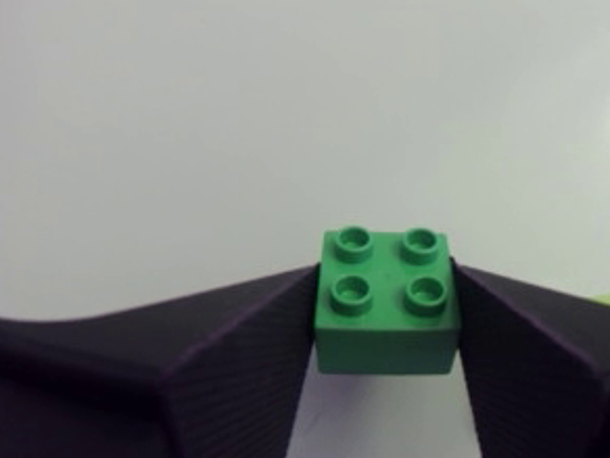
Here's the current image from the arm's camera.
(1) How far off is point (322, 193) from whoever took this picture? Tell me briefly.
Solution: Point (322, 193) sits about 161 millimetres away.
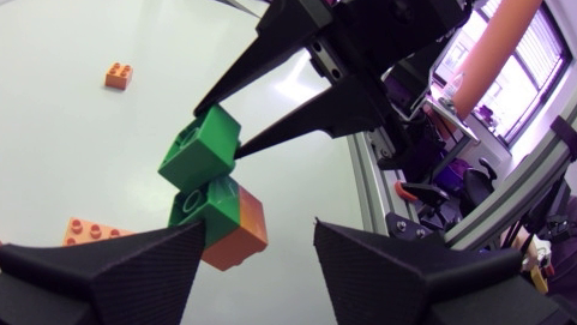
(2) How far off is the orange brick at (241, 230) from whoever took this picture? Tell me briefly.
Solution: The orange brick at (241, 230) sits about 115 millimetres away.
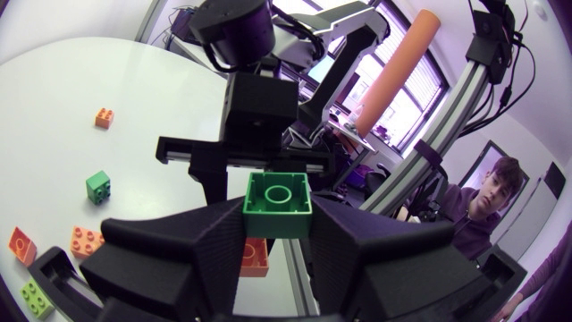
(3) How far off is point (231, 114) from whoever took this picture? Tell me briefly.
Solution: Point (231, 114) sits about 121 millimetres away.
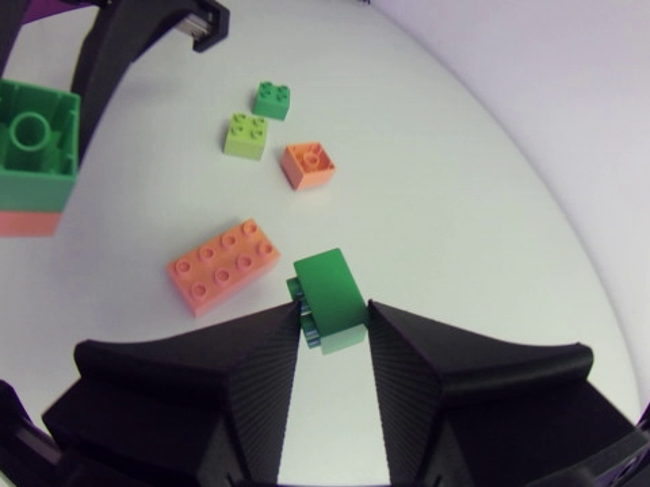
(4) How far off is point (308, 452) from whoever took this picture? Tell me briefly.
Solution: Point (308, 452) sits about 151 millimetres away.
